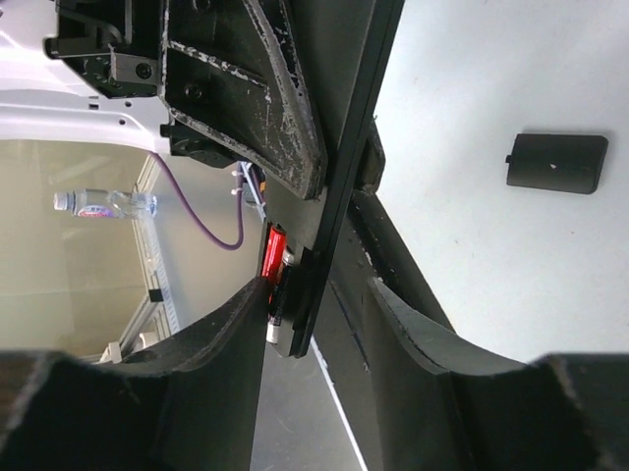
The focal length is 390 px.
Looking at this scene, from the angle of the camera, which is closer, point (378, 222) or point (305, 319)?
point (305, 319)

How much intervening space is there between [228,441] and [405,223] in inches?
11.88

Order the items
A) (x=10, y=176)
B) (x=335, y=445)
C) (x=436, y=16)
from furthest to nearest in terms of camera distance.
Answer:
(x=10, y=176), (x=335, y=445), (x=436, y=16)

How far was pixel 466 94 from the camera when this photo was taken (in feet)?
1.03

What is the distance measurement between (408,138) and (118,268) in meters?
1.65

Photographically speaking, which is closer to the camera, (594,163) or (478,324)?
(594,163)

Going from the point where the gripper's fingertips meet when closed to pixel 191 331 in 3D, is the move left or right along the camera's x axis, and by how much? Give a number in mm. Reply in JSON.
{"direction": "left", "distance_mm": 29}

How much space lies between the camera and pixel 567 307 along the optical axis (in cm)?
25.9

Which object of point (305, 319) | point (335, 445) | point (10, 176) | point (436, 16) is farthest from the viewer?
point (10, 176)

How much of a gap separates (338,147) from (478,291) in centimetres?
24.5

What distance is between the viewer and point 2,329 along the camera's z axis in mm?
1489

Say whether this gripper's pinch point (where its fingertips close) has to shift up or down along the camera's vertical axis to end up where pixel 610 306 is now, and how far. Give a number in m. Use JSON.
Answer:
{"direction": "down", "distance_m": 0.027}

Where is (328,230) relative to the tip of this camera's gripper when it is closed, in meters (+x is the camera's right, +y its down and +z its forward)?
(0.004, -0.019, -0.027)

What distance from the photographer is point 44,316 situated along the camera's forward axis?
1568mm

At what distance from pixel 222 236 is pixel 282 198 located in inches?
19.48

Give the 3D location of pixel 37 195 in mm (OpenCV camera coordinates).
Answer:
(-1035, -157, 1400)

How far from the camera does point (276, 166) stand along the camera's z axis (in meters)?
0.11

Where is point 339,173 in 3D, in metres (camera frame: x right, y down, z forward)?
(0.006, -0.019, 0.110)

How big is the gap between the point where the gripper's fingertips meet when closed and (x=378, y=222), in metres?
0.25

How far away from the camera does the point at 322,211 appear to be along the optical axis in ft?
0.38

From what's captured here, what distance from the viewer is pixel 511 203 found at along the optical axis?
0.942ft

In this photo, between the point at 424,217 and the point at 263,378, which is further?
the point at 263,378

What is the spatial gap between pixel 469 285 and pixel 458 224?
51 mm

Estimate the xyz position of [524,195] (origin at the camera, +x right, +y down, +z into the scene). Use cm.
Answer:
(15.1, -3.1, 28.1)

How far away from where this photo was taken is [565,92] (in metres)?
0.26

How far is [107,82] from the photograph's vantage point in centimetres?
25.5

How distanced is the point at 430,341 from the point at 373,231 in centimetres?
31.5
